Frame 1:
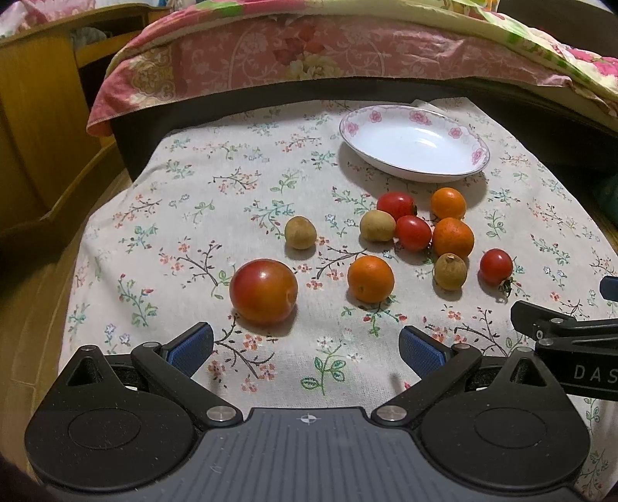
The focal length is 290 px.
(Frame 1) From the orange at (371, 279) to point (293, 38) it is 40cm.
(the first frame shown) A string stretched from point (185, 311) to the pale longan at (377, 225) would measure 16cm.
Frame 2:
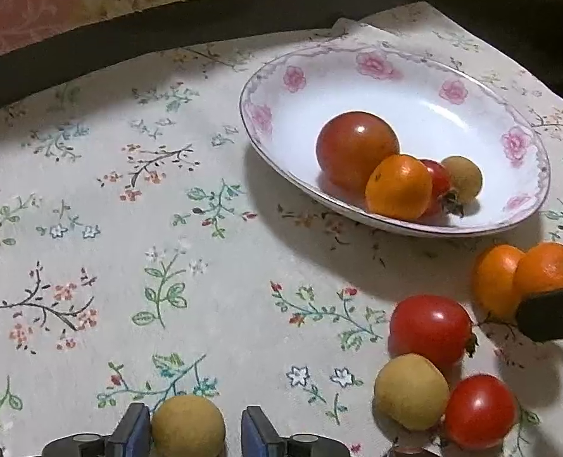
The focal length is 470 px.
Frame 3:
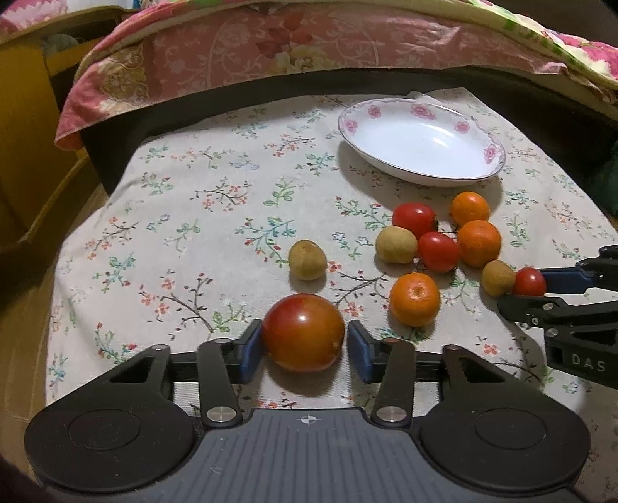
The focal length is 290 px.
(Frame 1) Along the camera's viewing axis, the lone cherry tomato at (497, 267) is 19cm out.
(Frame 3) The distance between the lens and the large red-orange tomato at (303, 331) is 12cm.
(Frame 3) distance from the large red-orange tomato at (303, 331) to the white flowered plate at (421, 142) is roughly 28cm
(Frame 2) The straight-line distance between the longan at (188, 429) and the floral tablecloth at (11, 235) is 15cm.
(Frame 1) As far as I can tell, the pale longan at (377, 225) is 22cm from the camera.
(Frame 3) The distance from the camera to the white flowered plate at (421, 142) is 29cm.
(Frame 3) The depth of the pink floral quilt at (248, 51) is 31cm.
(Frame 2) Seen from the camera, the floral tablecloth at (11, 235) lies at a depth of 22cm.
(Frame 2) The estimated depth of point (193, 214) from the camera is 24cm.
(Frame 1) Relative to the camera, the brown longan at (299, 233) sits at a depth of 22cm.
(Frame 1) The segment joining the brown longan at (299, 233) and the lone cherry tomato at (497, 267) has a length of 16cm.
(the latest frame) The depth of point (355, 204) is 24cm.
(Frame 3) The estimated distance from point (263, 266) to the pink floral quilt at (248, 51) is 32cm.
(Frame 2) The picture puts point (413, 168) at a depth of 21cm.
